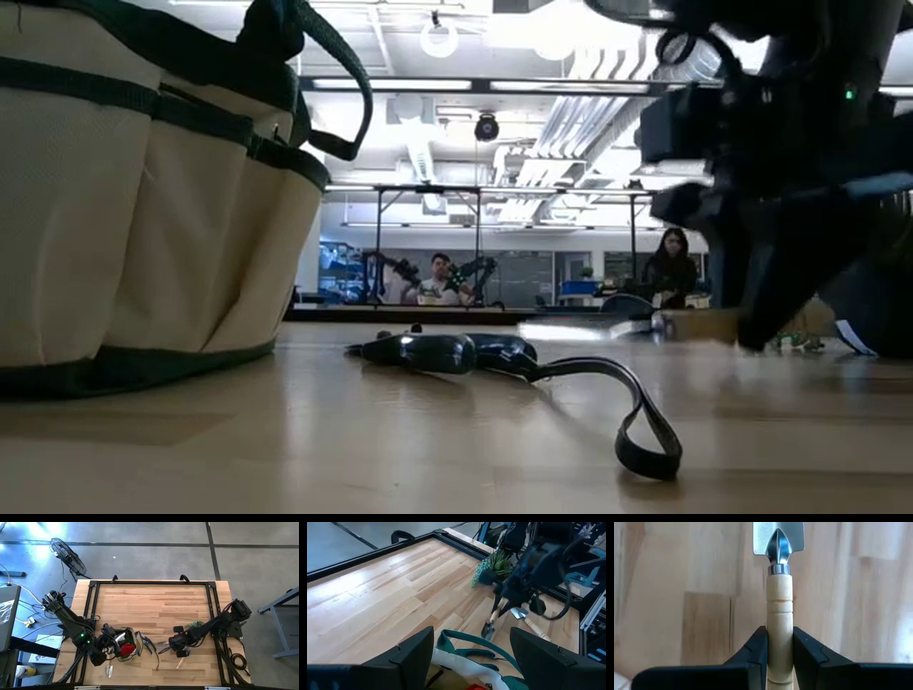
> please estimate depth for the trowel @ [779, 592]
about 8.8 cm
> Estimate depth: the surface at [757, 608].
about 12.2 cm
> Report the depth value at the surface at [840, 620].
about 12.8 cm
